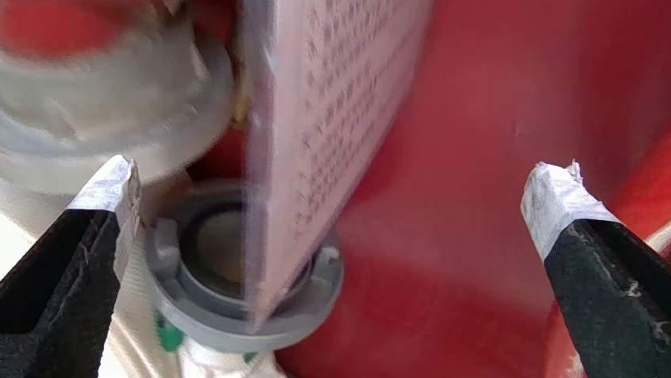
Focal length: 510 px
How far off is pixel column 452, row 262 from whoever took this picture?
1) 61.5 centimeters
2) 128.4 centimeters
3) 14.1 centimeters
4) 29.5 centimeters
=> 4
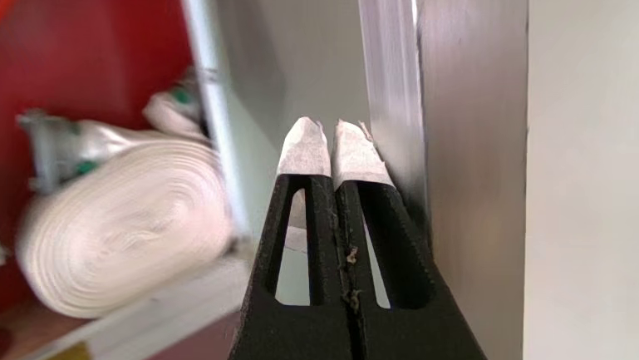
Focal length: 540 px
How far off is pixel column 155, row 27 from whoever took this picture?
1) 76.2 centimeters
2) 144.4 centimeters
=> 1
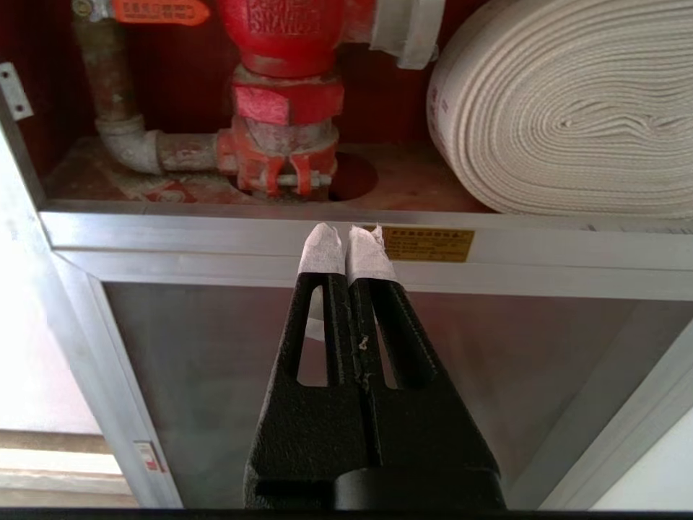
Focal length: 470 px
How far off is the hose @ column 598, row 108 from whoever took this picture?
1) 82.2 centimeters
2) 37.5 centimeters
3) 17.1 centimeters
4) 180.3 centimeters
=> 2
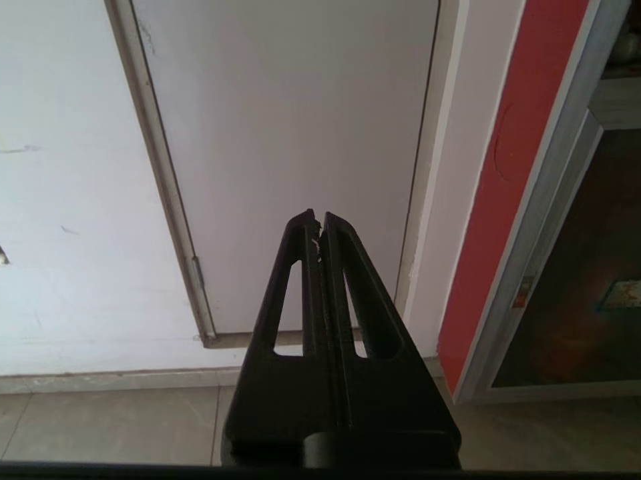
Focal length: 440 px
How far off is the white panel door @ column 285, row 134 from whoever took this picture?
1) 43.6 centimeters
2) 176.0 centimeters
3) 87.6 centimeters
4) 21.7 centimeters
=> 3
